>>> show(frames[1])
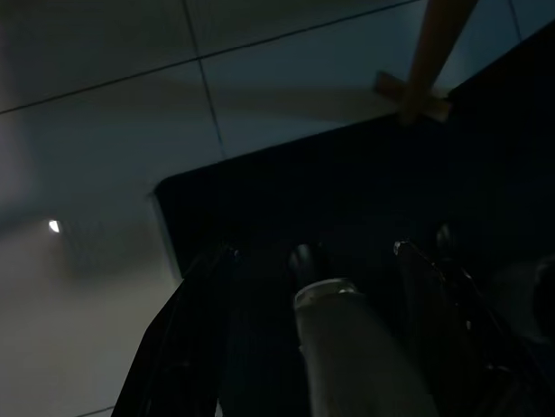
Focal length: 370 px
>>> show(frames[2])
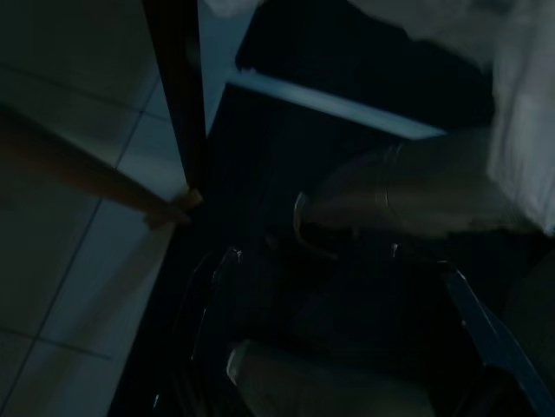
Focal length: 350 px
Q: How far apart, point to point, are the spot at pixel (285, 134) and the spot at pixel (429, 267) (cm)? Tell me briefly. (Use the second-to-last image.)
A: Around 56.9 cm.
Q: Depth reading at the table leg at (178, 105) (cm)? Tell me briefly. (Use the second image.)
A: The camera is 53.8 cm from the table leg at (178, 105).
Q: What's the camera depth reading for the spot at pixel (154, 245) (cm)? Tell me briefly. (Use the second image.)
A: Approximately 80.4 cm.
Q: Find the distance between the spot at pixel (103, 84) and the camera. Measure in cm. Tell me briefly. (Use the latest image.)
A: I'd say 89.9 cm.
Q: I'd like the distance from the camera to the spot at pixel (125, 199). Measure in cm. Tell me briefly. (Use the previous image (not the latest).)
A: I'd estimate 64.4 cm.
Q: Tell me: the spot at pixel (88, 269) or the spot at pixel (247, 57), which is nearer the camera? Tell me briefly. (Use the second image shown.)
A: It looks like the spot at pixel (88, 269) is nearer.
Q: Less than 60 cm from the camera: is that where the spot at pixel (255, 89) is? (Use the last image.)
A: no
